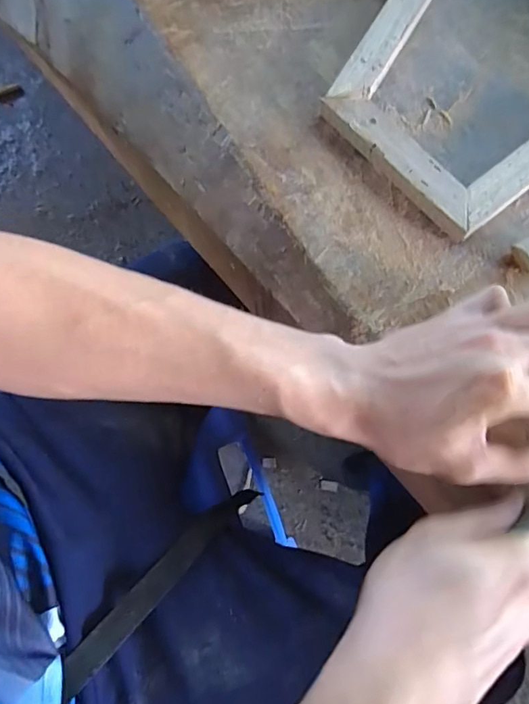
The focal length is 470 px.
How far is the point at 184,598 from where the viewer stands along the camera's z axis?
410 mm

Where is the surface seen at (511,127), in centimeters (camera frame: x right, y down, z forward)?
(18.5, -16.9, 33.3)

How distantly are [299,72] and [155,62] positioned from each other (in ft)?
0.38

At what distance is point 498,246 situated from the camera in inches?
12.47

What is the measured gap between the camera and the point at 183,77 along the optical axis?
35.7 cm

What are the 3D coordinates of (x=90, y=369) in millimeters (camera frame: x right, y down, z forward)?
(-91, 9, 253)

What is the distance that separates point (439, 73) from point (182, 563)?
456 mm

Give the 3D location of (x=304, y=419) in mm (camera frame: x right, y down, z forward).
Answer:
(22, 37, 262)

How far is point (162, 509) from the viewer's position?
45.0cm

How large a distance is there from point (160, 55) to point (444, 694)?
44.5cm

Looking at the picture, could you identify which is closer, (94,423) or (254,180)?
(254,180)

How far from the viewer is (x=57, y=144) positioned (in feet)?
3.78

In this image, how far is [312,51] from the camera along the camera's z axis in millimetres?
353

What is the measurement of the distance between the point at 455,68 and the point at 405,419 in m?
0.28

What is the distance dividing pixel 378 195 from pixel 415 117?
0.07 m

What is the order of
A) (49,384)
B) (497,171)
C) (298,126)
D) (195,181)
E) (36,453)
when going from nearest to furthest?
(49,384) → (497,171) → (298,126) → (195,181) → (36,453)

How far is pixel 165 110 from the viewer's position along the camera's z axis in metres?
0.38

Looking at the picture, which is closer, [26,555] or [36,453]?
[26,555]

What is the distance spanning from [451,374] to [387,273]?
101 mm

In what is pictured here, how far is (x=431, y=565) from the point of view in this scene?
233 millimetres

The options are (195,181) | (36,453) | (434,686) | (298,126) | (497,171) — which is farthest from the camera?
(36,453)

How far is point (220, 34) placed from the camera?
358mm
